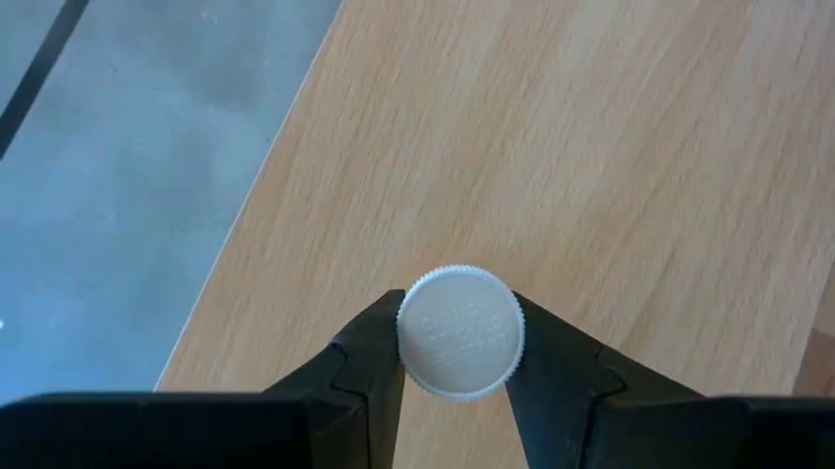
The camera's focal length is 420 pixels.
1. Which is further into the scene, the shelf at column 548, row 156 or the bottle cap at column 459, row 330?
The shelf is deeper.
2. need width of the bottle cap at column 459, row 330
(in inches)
Looks like 1 in.
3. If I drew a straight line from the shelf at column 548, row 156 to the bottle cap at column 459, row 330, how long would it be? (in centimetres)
Roughly 9 cm.
